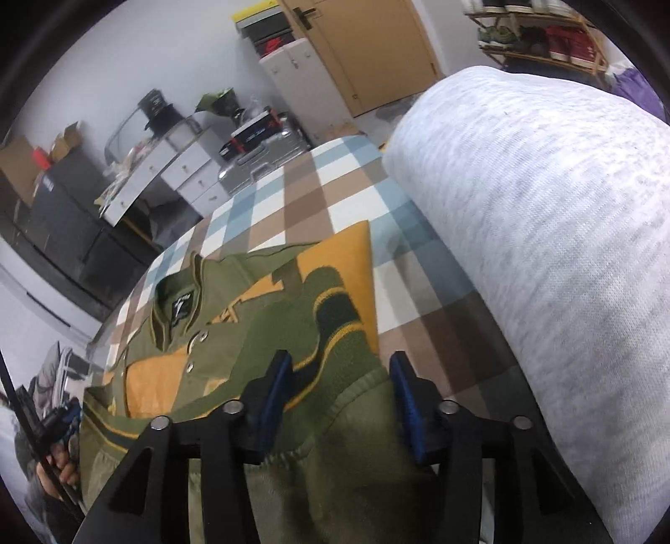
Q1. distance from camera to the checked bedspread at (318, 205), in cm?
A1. 30.6

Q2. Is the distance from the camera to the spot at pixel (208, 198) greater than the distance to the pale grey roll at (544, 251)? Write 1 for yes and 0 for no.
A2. 1

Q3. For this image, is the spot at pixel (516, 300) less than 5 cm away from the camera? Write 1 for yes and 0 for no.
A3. 0

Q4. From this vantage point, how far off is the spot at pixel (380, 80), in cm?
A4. 136.3

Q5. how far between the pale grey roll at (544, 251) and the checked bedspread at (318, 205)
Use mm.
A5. 284

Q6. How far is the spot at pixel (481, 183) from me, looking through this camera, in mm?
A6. 69

